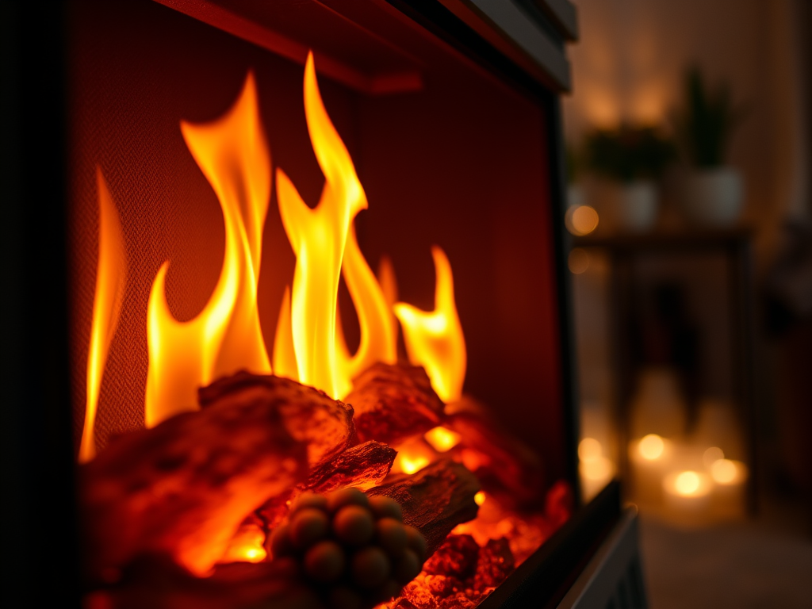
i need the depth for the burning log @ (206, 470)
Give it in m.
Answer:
0.743m
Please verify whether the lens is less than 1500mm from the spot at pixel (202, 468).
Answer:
yes
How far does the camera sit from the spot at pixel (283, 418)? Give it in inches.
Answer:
30.6in
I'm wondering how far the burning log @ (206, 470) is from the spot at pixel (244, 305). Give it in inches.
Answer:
6.7in
